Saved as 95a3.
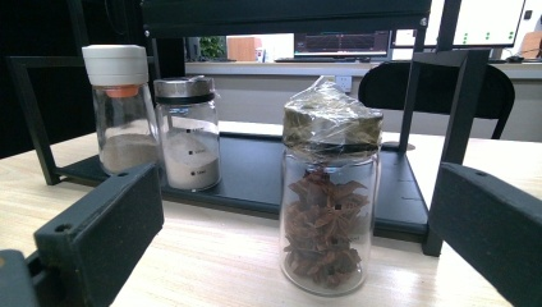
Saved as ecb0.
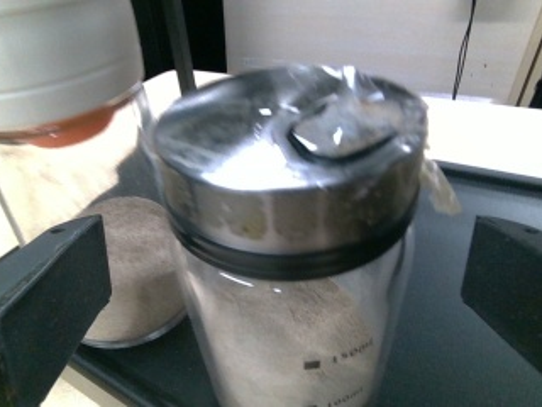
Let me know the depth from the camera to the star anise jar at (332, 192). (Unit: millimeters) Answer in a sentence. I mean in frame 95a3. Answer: Judging by eye, the star anise jar at (332, 192) is 172 mm from the camera.
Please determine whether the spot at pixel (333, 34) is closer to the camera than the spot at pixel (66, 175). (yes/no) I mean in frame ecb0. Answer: no
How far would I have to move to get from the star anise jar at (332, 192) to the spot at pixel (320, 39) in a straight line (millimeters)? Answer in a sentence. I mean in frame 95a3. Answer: The straight-line distance between the star anise jar at (332, 192) and the spot at pixel (320, 39) is 2153 mm.
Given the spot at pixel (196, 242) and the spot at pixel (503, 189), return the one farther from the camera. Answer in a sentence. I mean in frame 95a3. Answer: Between the spot at pixel (196, 242) and the spot at pixel (503, 189), the one lying at greater depth is the spot at pixel (196, 242).
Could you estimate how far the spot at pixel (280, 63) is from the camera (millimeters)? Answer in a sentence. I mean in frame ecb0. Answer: The camera is separated from the spot at pixel (280, 63) by 1866 mm.
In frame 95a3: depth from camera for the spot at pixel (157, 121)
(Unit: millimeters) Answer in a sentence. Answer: The spot at pixel (157, 121) is at a depth of 316 mm.
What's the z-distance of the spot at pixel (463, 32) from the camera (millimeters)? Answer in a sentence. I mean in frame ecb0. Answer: The spot at pixel (463, 32) is at a depth of 1439 mm.
